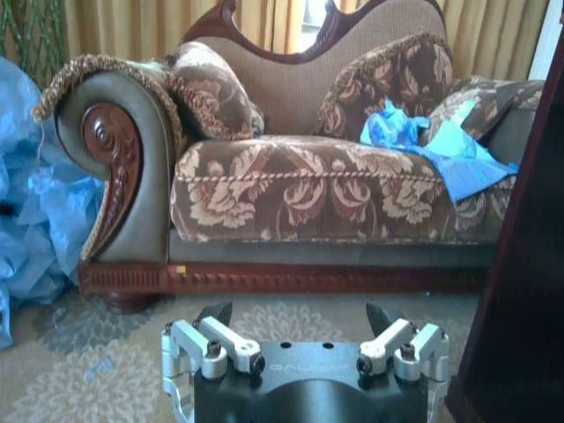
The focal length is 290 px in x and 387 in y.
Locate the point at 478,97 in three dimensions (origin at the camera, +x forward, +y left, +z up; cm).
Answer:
(129.9, -89.8, 38.9)

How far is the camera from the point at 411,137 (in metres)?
1.39

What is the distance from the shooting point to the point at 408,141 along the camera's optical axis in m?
1.37

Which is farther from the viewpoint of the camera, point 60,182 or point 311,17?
point 311,17

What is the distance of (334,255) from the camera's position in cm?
104.2

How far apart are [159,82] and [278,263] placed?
579 millimetres

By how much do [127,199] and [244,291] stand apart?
0.43 metres

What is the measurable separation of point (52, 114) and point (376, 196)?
93.8 centimetres

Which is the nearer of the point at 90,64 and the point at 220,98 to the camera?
the point at 90,64

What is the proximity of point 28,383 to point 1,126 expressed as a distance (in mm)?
712

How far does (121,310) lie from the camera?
99.1 centimetres

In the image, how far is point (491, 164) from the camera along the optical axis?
1.08 m

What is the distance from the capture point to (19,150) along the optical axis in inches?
42.07

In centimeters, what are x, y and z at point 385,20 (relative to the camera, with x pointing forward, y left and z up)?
(177.2, -63.9, 88.3)

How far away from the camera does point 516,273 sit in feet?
2.27

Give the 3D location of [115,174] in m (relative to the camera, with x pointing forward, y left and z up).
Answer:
(0.839, 0.480, 0.081)

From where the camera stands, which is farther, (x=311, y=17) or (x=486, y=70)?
(x=486, y=70)

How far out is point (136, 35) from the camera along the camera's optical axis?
6.603ft

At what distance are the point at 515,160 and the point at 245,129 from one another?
3.611ft

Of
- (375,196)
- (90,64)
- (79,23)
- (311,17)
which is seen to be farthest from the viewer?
(311,17)

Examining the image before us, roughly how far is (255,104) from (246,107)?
0.60m

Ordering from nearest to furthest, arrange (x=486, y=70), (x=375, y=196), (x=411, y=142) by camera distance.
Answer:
1. (x=375, y=196)
2. (x=411, y=142)
3. (x=486, y=70)

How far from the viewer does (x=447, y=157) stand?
1.08 metres
